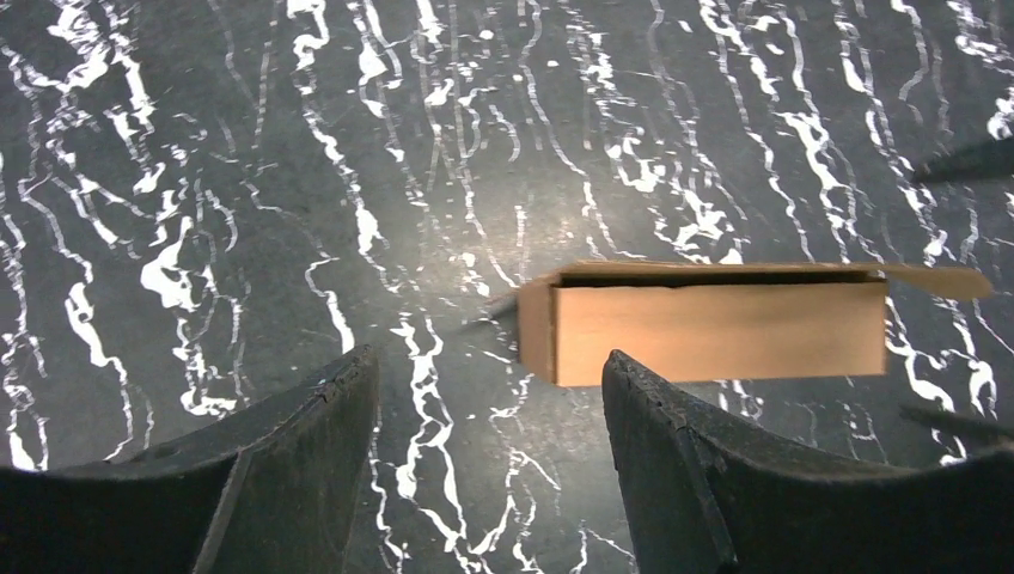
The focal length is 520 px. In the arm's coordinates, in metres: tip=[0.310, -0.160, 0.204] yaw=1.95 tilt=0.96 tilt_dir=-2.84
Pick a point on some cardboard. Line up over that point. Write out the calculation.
Cardboard: at (713, 322)
Where the gripper would land: (458, 342)
Error right in the picture ≈ 0.120 m
Error up in the picture ≈ 0.011 m
Picture right, in the arm's axes = (cos(yaw), sin(yaw)) = (cos(1.95), sin(1.95)) = (-0.370, 0.929)
Picture up, in the arm's axes = (-sin(yaw), cos(yaw)) = (-0.929, -0.370)
Move = error right · picture right + error up · picture up = 0.120 · (-0.370, 0.929) + 0.011 · (-0.929, -0.370) = (-0.055, 0.107) m
Goal = tip + move = (0.310, -0.160) + (-0.055, 0.107) = (0.255, -0.053) m
Distance to move = √((-0.055)² + 0.107²) = 0.120 m
Already lined up (within 0.02 m)? 0.120 ≥ 0.02, so no
